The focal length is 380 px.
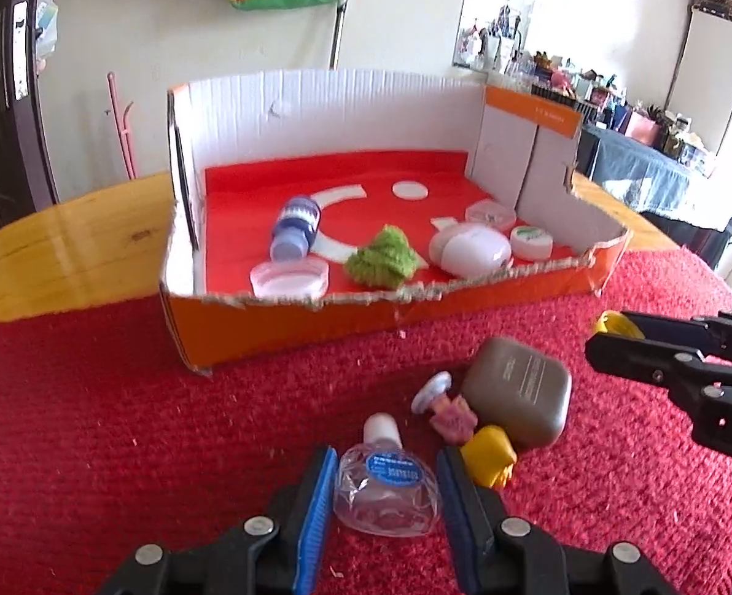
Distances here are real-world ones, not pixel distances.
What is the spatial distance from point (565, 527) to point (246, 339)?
6.17 inches

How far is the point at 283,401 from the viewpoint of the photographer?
0.16 metres

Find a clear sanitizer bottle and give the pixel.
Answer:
(386, 491)

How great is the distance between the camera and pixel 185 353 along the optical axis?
6.18 inches

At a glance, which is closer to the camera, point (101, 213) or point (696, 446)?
point (696, 446)

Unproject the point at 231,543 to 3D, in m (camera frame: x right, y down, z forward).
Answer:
(-0.030, 0.050, 0.064)

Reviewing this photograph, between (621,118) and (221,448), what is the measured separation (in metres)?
1.69

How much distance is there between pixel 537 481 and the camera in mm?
131

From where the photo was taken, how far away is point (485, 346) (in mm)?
168

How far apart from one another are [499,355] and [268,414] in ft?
0.34

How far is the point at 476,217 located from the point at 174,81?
122.4 centimetres

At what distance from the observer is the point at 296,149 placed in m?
0.32

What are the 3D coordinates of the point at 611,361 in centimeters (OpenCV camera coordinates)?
(10.5, 2.3, 13.5)

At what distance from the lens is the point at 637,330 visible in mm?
151

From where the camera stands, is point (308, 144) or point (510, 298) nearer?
point (510, 298)

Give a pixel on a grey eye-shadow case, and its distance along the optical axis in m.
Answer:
[518,388], 0.146 m

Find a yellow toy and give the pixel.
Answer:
(489, 457)

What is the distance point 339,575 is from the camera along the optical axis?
0.10 metres

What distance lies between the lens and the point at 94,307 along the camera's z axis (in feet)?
0.65

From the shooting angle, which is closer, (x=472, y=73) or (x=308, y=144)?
(x=308, y=144)
